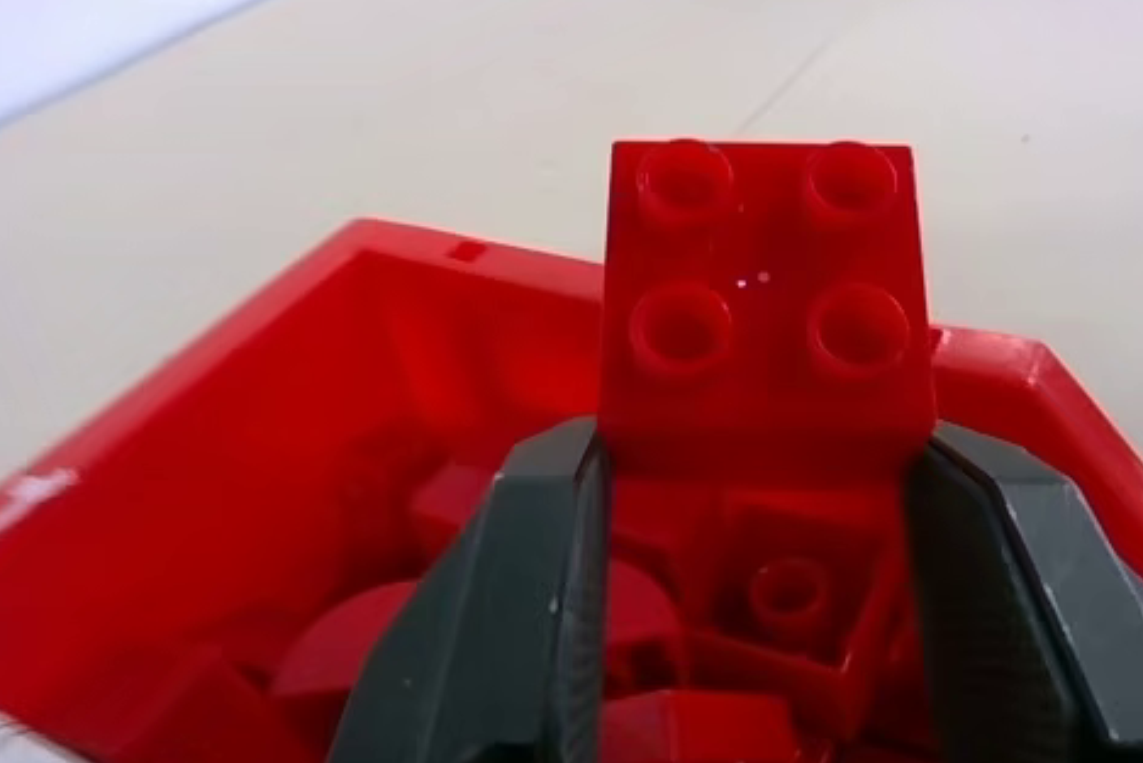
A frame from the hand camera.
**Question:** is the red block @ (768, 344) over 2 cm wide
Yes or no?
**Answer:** Yes.

